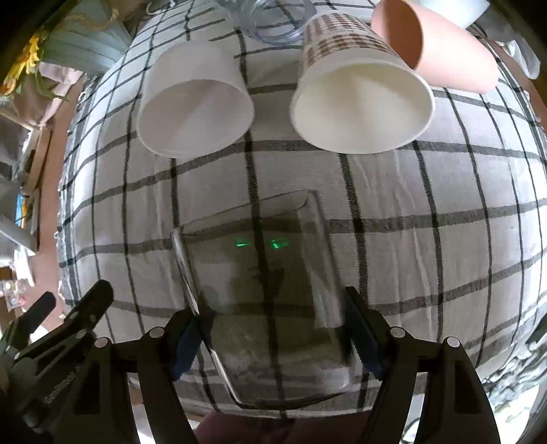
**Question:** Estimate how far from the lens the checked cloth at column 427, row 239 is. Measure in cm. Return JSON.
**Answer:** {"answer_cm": 11.0}

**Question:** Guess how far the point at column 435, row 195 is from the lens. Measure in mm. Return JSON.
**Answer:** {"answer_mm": 110}

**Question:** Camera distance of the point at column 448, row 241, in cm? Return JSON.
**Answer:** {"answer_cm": 10.7}

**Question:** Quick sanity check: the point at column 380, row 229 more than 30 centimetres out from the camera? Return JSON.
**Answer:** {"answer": false}

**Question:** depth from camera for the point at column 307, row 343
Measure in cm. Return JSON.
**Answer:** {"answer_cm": 7.7}

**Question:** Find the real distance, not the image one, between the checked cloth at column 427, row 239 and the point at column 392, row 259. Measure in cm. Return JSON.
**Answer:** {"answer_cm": 2.9}

